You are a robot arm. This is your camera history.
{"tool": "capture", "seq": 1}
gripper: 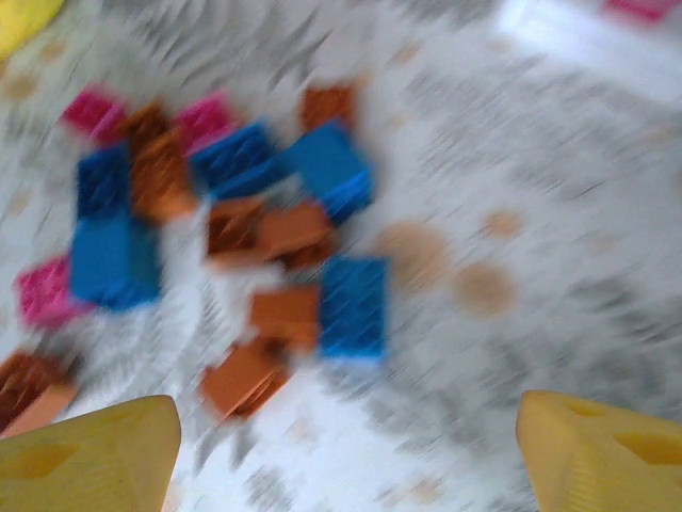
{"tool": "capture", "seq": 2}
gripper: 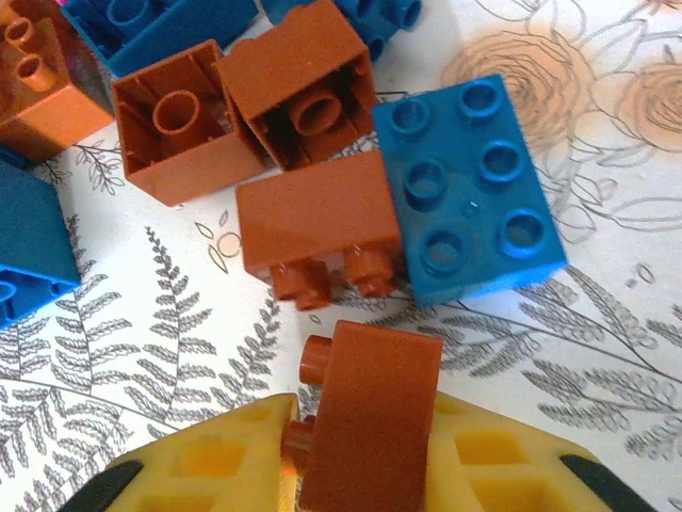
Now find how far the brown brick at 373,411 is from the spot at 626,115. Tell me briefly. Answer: About 10.1 centimeters apart.
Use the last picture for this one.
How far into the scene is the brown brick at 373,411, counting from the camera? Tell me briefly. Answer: 7.0 centimeters, roughly.
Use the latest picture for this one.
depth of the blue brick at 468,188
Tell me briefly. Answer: Depth: 8.9 centimeters.
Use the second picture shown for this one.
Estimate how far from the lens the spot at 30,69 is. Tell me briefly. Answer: Looks like 12.3 centimeters.
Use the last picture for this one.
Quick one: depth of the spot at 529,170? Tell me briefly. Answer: About 8.8 centimeters from the camera.
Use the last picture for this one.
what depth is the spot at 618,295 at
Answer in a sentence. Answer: I'd estimate 9.7 centimeters.
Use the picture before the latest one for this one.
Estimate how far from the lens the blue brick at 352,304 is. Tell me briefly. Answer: Around 19.7 centimeters.
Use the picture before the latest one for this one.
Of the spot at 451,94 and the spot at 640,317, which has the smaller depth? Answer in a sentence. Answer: That would be the spot at 640,317.
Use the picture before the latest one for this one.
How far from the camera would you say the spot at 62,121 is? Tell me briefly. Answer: 26.7 centimeters or so.
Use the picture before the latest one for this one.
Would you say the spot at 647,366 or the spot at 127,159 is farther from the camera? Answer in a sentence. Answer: That would be the spot at 127,159.
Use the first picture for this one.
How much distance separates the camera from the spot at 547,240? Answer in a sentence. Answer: I'd say 21.8 centimeters.
